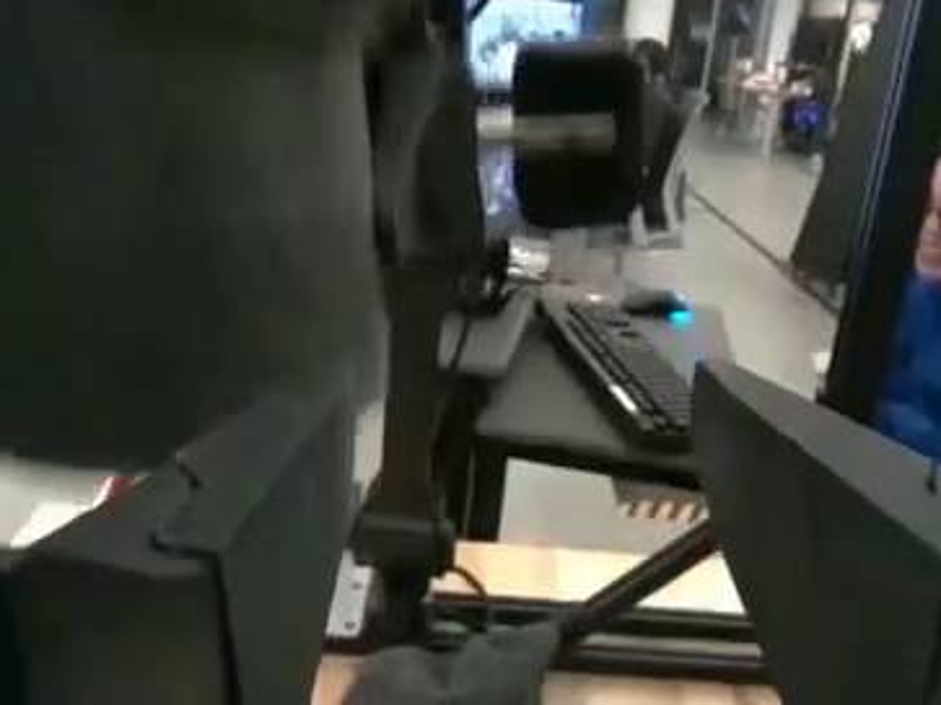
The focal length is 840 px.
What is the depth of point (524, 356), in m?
1.252
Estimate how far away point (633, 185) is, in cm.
27.5
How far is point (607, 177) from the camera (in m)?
0.274
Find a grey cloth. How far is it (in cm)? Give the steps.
Pixel: (506, 664)
Opposite edges: (364, 664), (548, 664)
Size in the image = 548 - 364 = 184 px
Actual size: about 15.4 cm
Depth = focal length * actual size / size in the image = 840 * 15.4 / 184 = 70.3 cm
